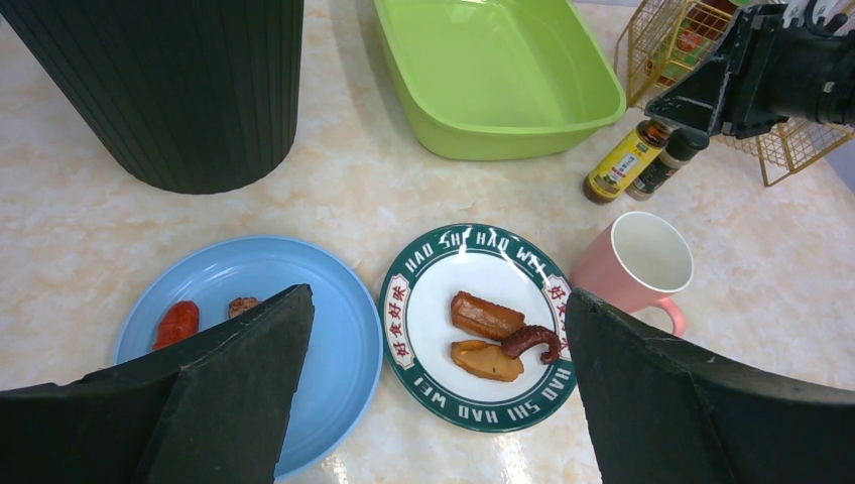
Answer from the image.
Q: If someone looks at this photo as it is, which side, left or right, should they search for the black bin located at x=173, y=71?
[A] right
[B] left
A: [B]
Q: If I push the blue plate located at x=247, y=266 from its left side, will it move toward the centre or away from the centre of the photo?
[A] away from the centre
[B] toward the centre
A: [B]
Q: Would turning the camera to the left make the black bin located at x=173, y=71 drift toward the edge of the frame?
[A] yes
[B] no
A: [B]
